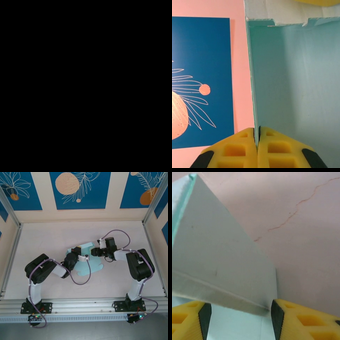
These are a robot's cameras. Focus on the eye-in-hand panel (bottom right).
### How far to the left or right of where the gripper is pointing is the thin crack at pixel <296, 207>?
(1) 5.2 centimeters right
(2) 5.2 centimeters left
(1) 5.2 centimeters right

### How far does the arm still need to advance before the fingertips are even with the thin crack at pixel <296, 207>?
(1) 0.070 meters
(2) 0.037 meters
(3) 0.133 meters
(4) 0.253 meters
(1) 0.070 meters

